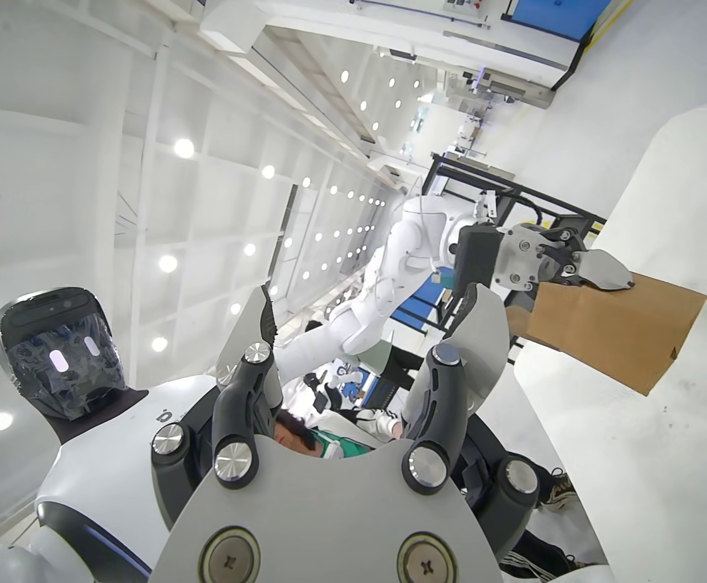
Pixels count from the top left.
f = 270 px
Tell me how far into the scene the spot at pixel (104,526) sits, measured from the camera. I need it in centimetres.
Its depth is about 29.3 cm.

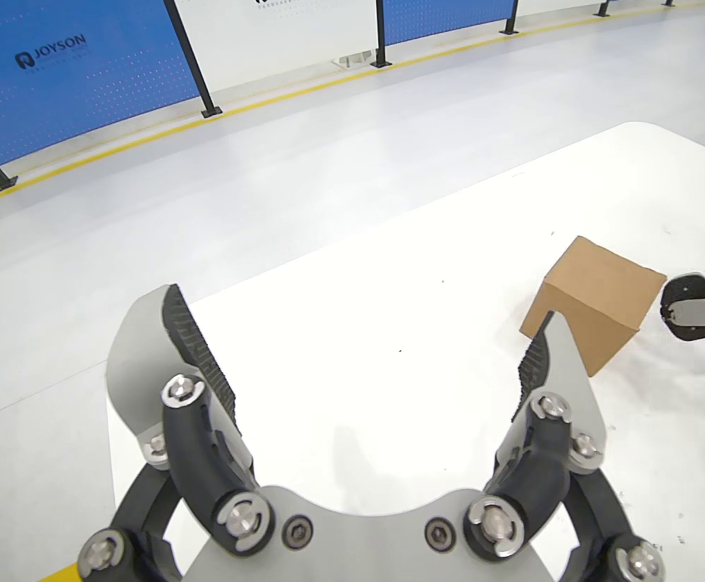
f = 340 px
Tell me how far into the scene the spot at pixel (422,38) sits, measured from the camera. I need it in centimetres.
Its depth is about 283.7 cm.

